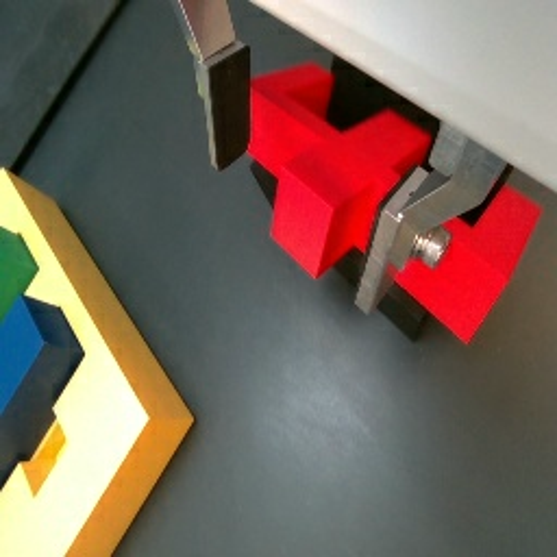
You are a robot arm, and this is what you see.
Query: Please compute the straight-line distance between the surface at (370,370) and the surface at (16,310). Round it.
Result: Approx. 0.22 m.
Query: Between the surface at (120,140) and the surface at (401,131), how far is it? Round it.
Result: Approx. 0.26 m.
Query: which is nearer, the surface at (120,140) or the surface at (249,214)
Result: The surface at (249,214).
